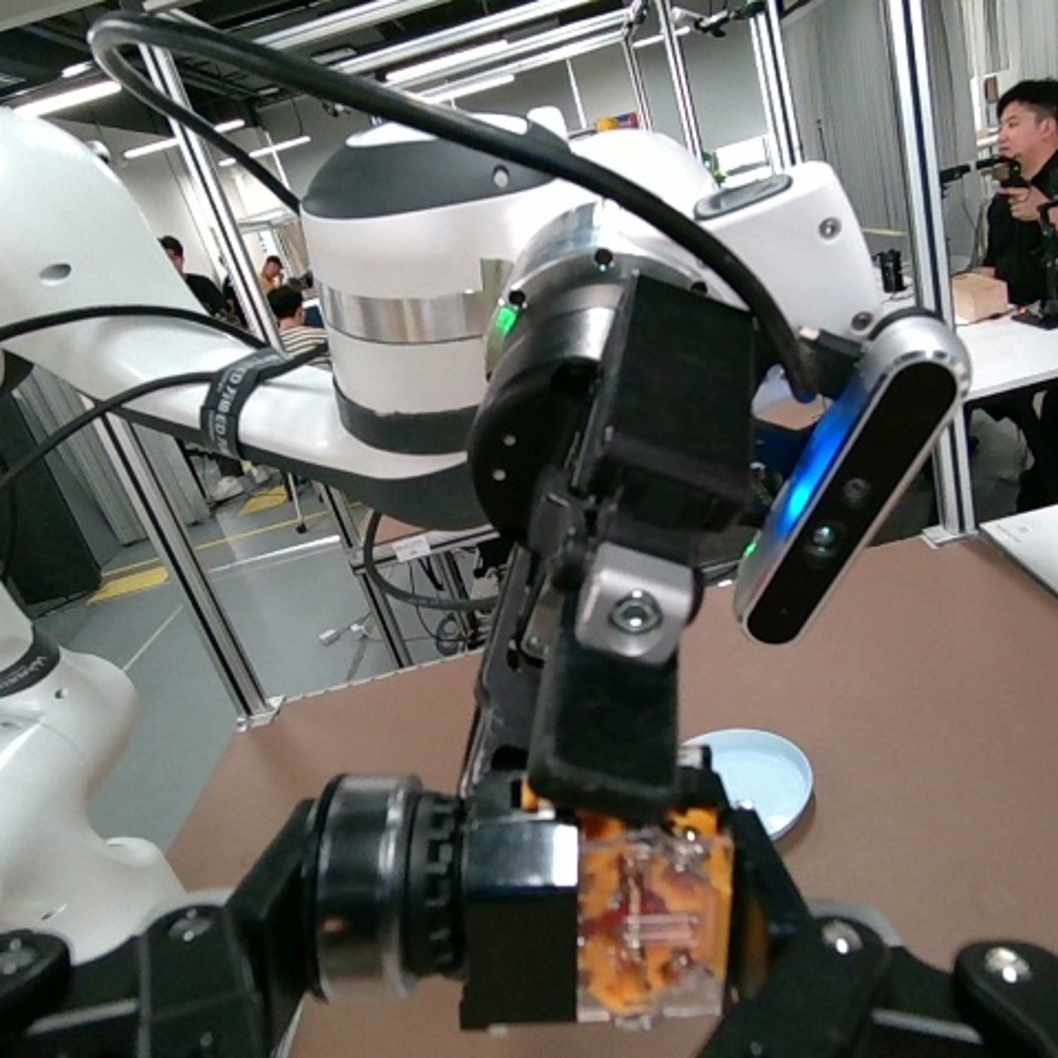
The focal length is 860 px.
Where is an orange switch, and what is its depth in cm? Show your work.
Location: (646, 918)
Endpoints: (577, 913), (727, 918)
Apparent size = √((727 - 577)² + (918 - 913)²) = 150 px
True size ≈ 2.3 cm
Distance from the camera = focal length · true size / apparent size = 860 · 2.3 / 150 = 13.2 cm
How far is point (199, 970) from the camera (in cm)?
10.4
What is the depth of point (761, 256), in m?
0.218
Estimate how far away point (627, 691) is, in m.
0.143
